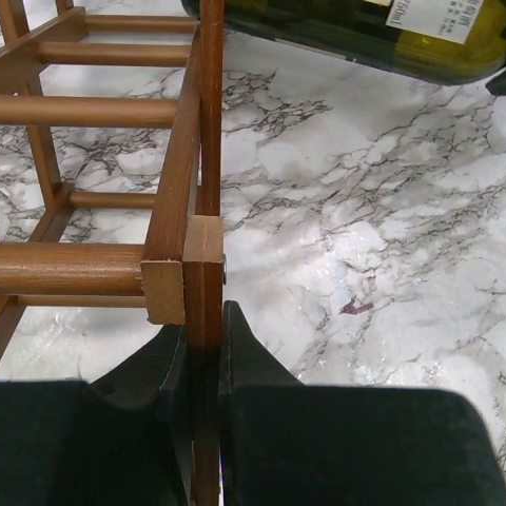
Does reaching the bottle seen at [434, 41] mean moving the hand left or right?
Right

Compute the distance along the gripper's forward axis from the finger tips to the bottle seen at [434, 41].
Approximately 0.168m

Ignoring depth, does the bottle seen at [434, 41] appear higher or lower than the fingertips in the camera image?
Higher

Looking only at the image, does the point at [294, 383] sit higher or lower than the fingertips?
Lower

